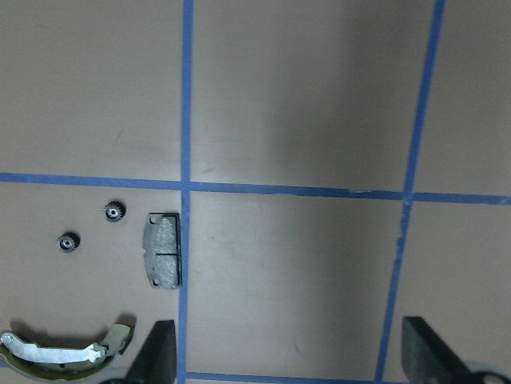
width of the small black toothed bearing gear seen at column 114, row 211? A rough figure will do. 2 centimetres
